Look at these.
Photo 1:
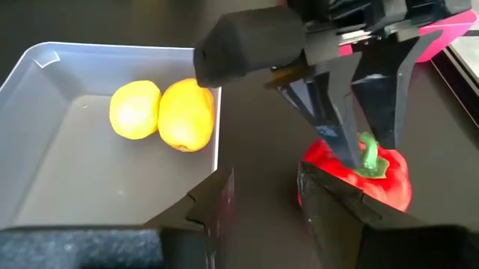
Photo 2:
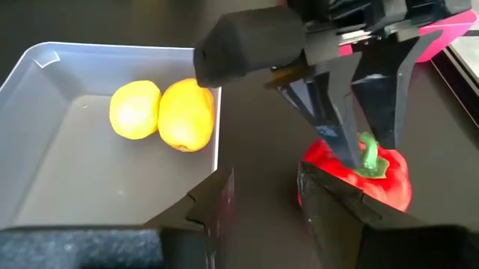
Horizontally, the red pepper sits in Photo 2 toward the right.
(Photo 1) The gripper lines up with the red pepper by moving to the right.
